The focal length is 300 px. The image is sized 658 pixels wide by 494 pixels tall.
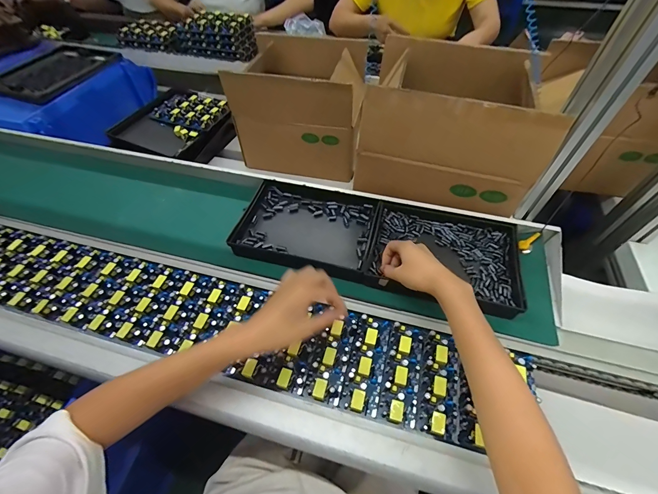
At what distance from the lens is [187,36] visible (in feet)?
3.077

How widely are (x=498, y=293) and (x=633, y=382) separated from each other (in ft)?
0.633

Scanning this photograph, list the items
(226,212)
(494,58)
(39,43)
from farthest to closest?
(39,43) → (226,212) → (494,58)

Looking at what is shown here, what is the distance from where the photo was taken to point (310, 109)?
77.2cm

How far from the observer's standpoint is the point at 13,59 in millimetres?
996

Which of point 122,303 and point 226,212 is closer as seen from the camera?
point 122,303

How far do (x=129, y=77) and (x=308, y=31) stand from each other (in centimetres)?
59.1

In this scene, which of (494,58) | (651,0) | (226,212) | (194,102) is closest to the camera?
(651,0)

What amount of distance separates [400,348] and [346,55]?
0.677 m

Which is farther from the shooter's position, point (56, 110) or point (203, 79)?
point (203, 79)

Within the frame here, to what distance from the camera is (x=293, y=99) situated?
2.394 ft

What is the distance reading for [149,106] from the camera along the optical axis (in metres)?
0.870

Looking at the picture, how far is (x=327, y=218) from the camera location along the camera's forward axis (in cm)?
55.9

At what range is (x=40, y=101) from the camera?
2.520 feet

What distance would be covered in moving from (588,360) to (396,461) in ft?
0.955

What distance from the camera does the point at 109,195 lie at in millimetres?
735

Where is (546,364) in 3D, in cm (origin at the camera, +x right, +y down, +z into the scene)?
(29.9, 16.2, 41.7)

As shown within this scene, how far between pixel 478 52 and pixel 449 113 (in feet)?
0.827

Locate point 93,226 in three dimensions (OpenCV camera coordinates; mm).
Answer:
(-465, -41, 597)

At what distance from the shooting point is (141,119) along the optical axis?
84.6cm

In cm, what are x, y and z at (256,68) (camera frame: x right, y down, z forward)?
(-18.3, -44.8, 76.1)

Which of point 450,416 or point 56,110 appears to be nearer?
point 450,416

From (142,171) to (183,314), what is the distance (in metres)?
0.387
